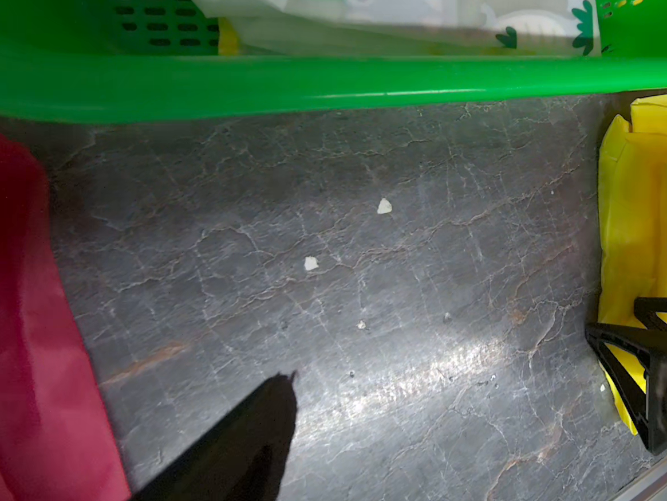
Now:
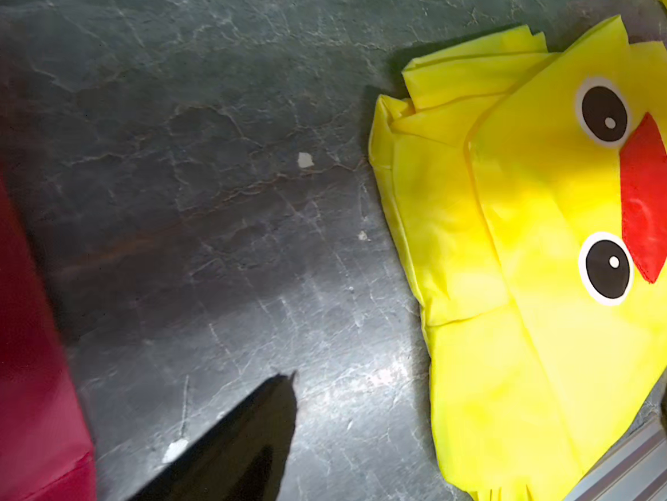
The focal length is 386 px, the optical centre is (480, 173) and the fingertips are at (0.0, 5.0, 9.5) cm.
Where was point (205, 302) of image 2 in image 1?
[227, 394]
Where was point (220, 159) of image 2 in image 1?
[238, 271]
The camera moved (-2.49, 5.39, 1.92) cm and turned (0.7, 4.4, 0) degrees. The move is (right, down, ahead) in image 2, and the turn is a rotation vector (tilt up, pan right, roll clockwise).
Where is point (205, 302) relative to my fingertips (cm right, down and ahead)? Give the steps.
In image 1: (227, 394)
Lens distortion: small
Corrected for the turn = (227, 394) rotated by (-0.7, -4.4, 0) degrees = (180, 413)
Shift in y = 413 − 302 = 111 px
Pixels from centre = 413 − 173 = 240 px
Depth = (focal length × move down − pixels from centre × move ahead) / shift = (386 × 5.39 − 240 × 1.92) / 111 = (2080.54 − 460.8) / 111 = 1619.74 / 111 = 14.6 cm
Right of the camera ≈ -10.4 cm
Down from the camera ≈ 4.6 cm
Offset = (right, down, depth) − fingertips = (-10.4, 4.6, 14.6) − (0.0, 5.0, 9.5) = (-10.4, -0.4, 5.1) cm
Between the fingers? no
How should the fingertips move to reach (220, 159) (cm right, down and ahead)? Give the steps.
In image 1: (238, 271)
Lens distortion: small
Corrected for the turn = (238, 271) rotated by (-0.7, -4.4, 0) degrees = (194, 281)
Shift in y = 281 − 159 = 122 px
Pixels from centre = 281 − 173 = 108 px
Depth = (focal length × move down − pixels from centre × move ahead) / shift = (386 × 5.39 − 108 × 1.92) / 122 = (2080.54 − 207.36) / 122 = 1873.18 / 122 = 15.4 cm
Right of the camera = (x − centre x) × depth / focal length = (220 − 480) × 15.4 / 386 = -10.4 cm
Down from the camera = (y − centre y) × depth / focal length = (159 − 173) × 15.4 / 386 = -0.6 cm
Offset = (right, down, depth) − fingertips = (-10.4, -0.6, 15.4) − (0.0, 5.0, 9.5) = (-10.4, -5.6, 5.9) cm
Between the fingers? no
